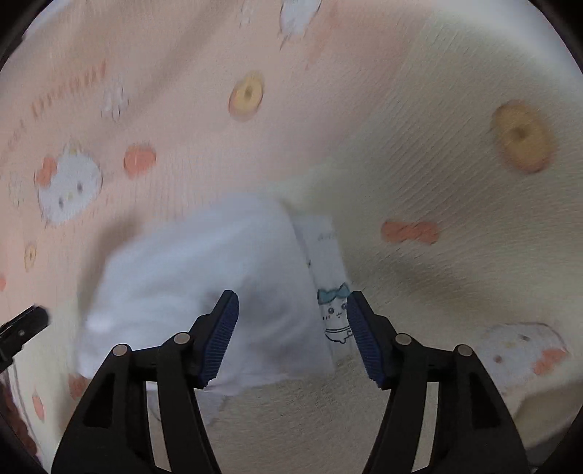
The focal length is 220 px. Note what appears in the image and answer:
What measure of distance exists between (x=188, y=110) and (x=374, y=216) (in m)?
0.30

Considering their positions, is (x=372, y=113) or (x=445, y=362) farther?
(x=372, y=113)

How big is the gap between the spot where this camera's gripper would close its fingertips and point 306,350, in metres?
0.06

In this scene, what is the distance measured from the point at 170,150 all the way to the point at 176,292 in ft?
0.81

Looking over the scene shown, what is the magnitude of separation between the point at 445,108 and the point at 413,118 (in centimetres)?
3.7

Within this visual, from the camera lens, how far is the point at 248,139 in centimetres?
28.2

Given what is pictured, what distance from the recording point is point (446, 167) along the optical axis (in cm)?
14.0

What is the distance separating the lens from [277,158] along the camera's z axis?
0.868 feet

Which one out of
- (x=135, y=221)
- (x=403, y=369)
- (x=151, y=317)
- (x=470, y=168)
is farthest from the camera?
(x=135, y=221)

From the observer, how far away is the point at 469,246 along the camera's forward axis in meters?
0.14

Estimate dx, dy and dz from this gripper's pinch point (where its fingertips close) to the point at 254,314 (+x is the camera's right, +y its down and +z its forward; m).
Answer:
(-0.029, 0.017, 0.028)

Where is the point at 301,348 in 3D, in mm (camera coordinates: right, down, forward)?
(7, 82, 159)

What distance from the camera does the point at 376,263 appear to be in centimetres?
18.7

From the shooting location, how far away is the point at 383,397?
0.466 ft

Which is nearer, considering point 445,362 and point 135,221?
point 445,362

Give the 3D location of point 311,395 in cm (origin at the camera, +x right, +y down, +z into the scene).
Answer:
(1.6, 12.5, 15.0)

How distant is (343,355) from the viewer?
162 millimetres

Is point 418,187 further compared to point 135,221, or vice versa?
point 135,221

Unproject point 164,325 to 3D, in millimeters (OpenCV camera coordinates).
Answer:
(-105, 70, 154)

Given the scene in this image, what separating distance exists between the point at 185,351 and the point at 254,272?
0.318 ft

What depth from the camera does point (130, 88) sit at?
21.7cm

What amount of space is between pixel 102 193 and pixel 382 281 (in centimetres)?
43.7

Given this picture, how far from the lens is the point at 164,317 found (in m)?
0.16

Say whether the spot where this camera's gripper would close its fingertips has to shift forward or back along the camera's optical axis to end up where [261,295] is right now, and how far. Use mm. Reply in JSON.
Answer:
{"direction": "forward", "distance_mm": 31}

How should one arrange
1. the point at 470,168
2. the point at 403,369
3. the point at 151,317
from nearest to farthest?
the point at 403,369 → the point at 470,168 → the point at 151,317

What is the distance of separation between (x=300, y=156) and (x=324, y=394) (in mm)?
249

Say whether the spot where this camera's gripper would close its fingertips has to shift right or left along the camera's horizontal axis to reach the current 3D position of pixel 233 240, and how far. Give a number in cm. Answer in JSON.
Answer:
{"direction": "left", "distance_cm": 4.8}
